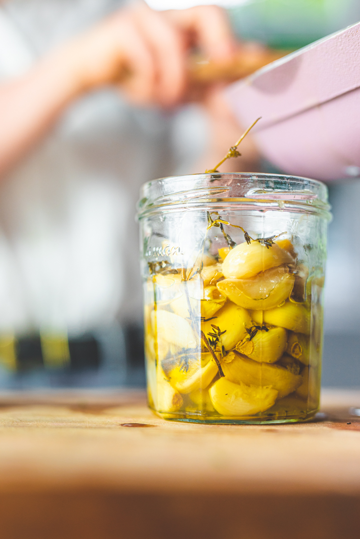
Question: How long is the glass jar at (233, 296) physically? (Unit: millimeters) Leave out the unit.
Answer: 107

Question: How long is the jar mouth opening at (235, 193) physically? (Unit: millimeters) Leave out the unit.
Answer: 82

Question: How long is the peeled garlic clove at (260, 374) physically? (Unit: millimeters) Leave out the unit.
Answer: 34

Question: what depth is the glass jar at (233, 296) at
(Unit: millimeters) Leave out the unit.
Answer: 267

